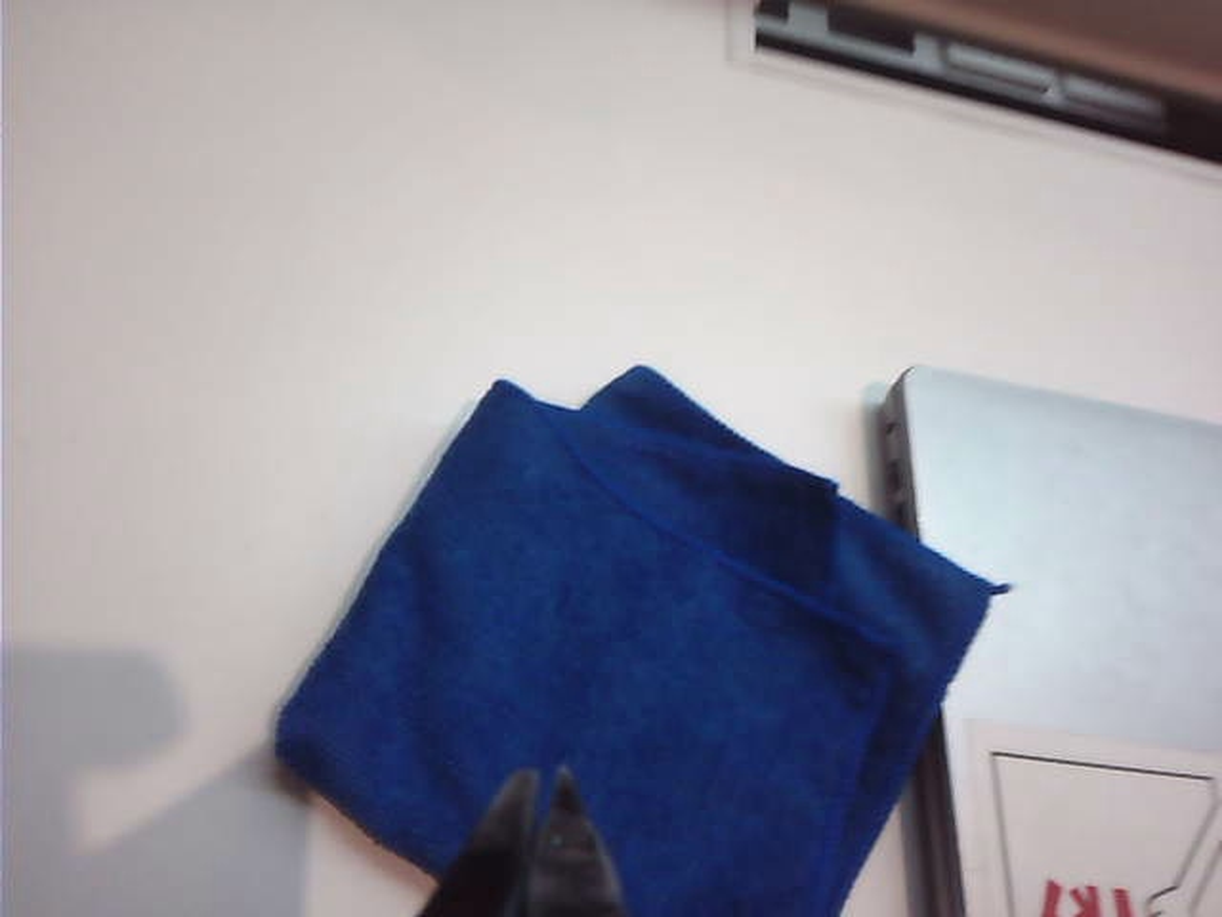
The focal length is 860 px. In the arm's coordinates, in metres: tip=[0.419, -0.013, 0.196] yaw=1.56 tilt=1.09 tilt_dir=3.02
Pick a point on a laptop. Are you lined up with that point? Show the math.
Laptop: at (1072, 768)
Where the gripper would land, going straight down: below the image
Gap right in the image ~ 0.176 m
Gap up in the image ~ 0.048 m
Image right, in the arm's axes = (cos(yaw), sin(yaw)) = (cos(1.56), sin(1.56)) = (0.011, 1.000)
Image up, in the arm's axes = (-sin(yaw), cos(yaw)) = (-1.000, 0.011)
Move = gap right * image right + gap up * image up = 0.176 * (0.011, 1.000) + 0.048 * (-1.000, 0.011) = (-0.046, 0.177) m
New position = tip + move = (0.419, -0.013) + (-0.046, 0.177) = (0.373, 0.164) m
Length of the move = sqrt((-0.046)**2 + 0.177**2) = 0.183 m
Lined up (within 0.02 m)? 0.183 >= 0.02, so no
